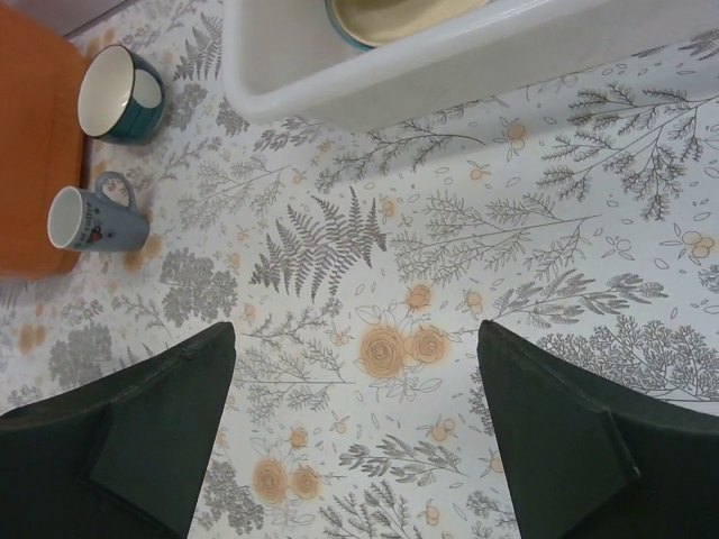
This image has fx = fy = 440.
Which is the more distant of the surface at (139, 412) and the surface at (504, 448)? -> the surface at (504, 448)
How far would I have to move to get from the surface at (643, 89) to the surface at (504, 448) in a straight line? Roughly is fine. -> 29 cm
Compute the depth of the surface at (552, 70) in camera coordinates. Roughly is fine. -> 30 cm
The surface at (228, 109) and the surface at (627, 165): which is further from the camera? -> the surface at (228, 109)
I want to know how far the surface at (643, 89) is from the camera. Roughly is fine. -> 29 cm
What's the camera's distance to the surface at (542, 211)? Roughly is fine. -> 32 cm
